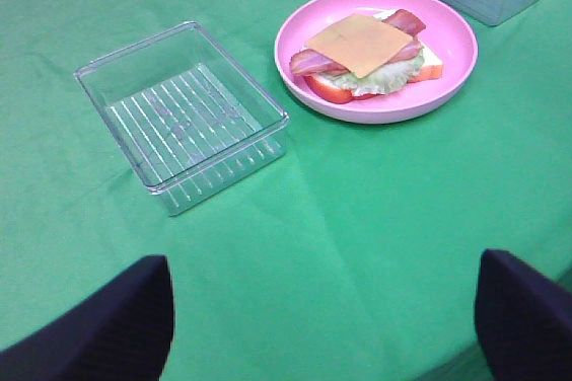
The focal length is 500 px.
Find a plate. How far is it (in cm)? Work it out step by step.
Location: (449, 35)
Edges: (275, 54), (477, 54)
Span in the image = 477 - 275 = 202 px
Actual span ≈ 20.6 cm
Depth = focal length · actual span / span in the image = 500 · 20.6 / 202 = 51.0 cm
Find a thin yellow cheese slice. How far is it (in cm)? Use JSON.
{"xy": [359, 42], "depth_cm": 51.3}
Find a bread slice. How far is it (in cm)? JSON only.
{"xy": [330, 92], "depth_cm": 49.8}
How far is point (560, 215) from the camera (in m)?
0.417
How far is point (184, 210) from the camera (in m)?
0.433
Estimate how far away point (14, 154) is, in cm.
48.9
